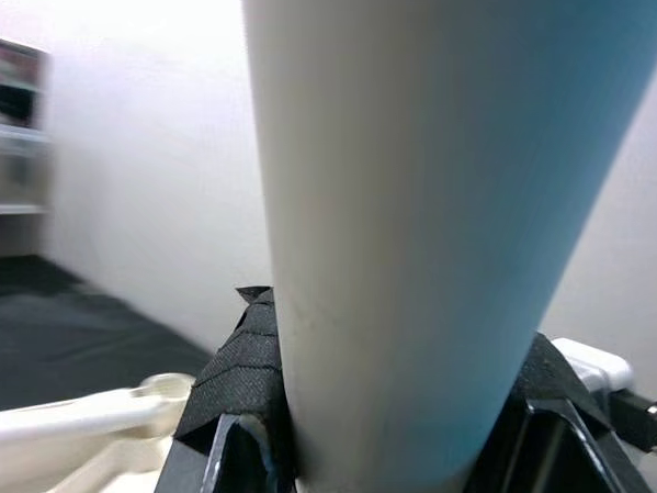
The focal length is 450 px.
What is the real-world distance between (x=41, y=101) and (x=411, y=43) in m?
1.015

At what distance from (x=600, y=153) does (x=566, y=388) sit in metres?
0.035

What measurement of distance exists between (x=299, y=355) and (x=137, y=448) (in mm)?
413

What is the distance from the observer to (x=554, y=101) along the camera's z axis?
0.040 metres

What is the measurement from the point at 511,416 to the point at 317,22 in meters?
0.055

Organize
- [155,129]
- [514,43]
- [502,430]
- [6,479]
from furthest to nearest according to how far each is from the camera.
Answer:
1. [155,129]
2. [6,479]
3. [502,430]
4. [514,43]

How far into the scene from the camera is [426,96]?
0.040m

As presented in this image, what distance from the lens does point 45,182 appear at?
0.843 metres

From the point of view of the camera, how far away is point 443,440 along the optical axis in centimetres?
5.8

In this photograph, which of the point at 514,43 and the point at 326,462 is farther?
the point at 326,462

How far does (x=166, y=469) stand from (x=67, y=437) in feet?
1.266

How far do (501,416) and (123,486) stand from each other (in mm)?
408

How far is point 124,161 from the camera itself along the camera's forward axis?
79.8cm

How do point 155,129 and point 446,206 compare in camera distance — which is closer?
point 446,206

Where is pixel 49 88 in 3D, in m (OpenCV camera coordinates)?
(-0.524, -0.297, 0.841)

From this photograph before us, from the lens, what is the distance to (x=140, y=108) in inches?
30.62

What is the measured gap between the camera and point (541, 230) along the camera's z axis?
4.9 cm

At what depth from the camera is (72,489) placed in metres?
0.355

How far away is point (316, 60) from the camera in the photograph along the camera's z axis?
0.043 m

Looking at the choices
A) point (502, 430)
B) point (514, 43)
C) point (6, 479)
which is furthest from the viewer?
point (6, 479)

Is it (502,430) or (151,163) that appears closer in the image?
(502,430)

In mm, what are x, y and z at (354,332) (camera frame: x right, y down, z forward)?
(3, 11, 56)

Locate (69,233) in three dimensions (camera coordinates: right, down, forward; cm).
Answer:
(-50.0, -2.5, 86.4)
